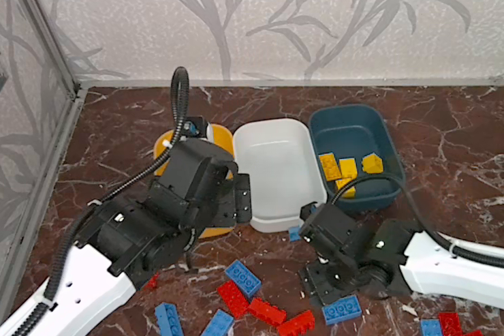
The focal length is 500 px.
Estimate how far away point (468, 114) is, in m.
1.177
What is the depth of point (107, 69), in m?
1.238
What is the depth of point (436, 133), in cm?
113.9
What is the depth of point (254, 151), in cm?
107.4
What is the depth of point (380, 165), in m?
1.065
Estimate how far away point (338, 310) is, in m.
0.860
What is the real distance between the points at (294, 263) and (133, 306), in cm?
29.6
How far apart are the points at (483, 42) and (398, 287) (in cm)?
78.2
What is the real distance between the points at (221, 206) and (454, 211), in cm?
55.7
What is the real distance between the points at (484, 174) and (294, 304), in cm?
49.3
